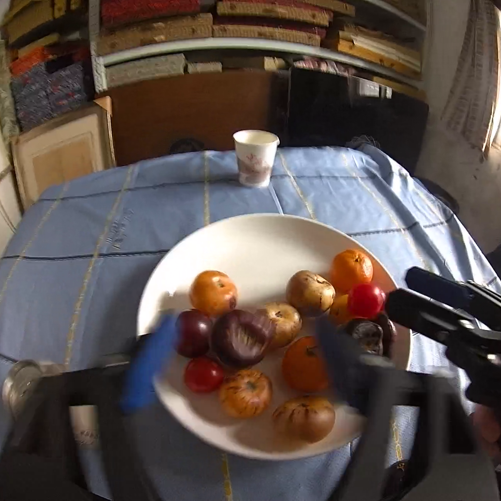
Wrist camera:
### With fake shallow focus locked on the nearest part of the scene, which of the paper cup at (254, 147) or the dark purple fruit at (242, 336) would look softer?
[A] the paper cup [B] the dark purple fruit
A

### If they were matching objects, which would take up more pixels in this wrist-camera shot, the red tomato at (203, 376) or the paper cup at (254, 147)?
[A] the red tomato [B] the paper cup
A

